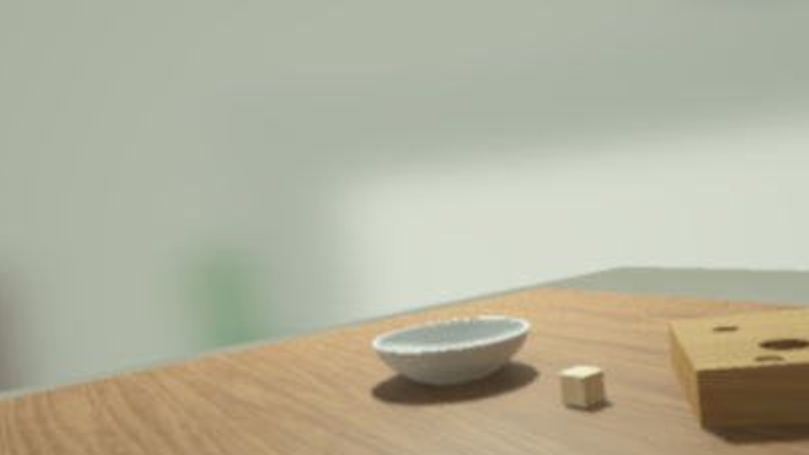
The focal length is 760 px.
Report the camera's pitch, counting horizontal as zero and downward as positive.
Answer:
2 degrees
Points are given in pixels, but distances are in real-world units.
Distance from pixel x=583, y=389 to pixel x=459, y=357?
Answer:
14 cm
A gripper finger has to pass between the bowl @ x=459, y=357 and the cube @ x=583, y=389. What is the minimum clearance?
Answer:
9 cm
